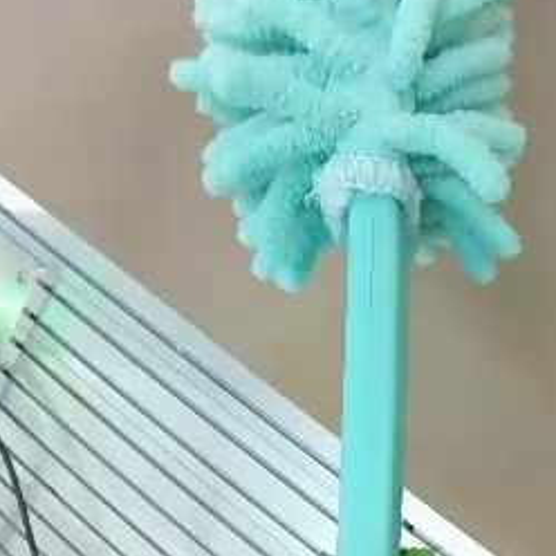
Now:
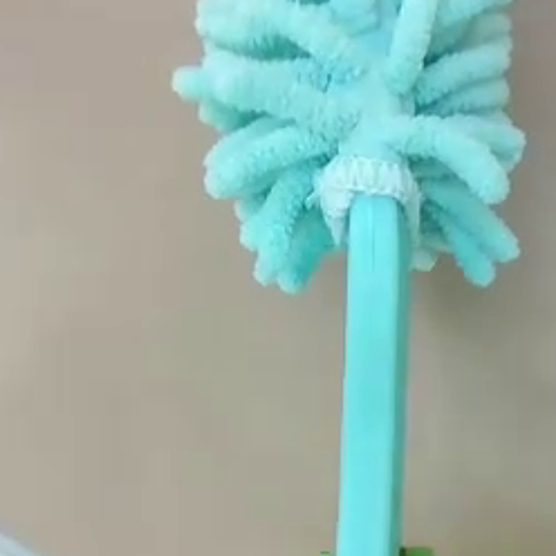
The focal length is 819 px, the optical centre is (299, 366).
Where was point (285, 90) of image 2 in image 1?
moved
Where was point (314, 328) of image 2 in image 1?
hidden
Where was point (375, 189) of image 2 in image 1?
moved
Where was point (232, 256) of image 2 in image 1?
hidden
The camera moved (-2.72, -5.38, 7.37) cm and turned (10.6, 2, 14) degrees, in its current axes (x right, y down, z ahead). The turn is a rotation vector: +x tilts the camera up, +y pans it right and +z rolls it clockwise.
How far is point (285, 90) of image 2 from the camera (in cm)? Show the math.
Same point in image 1: it moved, so can't triangulate
Depth by eye ≈ 13.4 cm
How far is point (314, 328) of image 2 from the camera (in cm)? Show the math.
Same point in image 1: hidden, so can't triangulate
Depth by eye ≈ 35.4 cm
